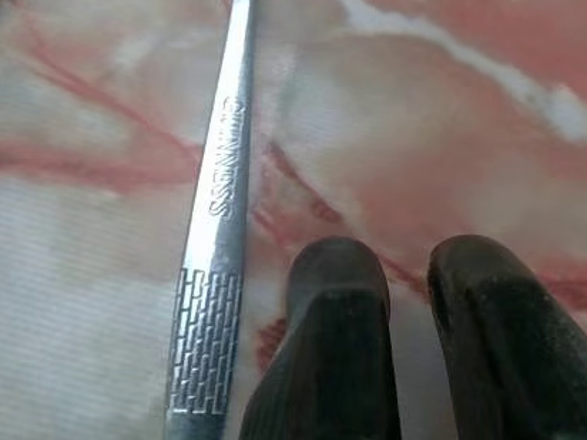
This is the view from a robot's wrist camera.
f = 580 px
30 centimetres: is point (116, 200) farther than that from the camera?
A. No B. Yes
A
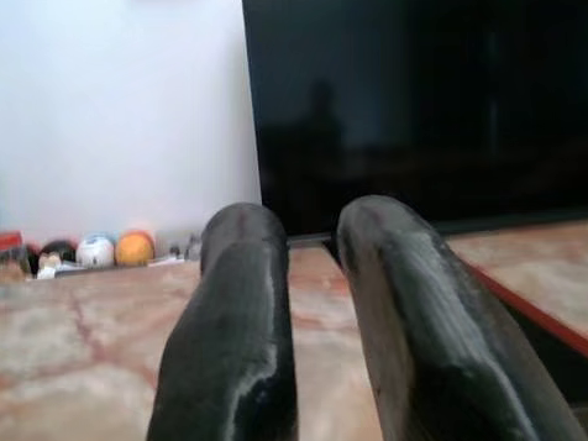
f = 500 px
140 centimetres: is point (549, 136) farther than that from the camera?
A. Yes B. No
B
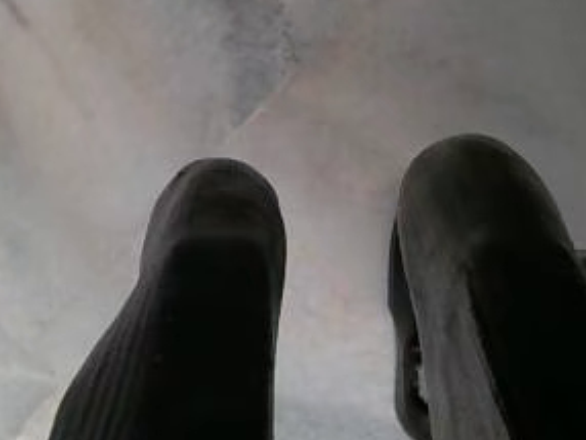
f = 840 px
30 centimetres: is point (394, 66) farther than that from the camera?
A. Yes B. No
A
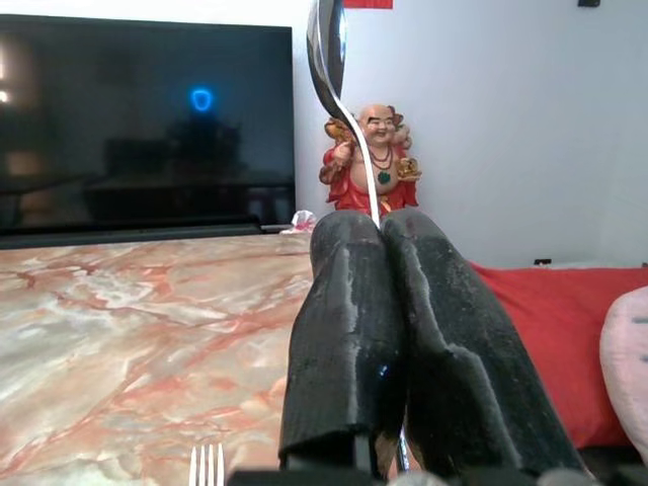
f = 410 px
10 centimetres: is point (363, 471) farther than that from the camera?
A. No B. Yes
A
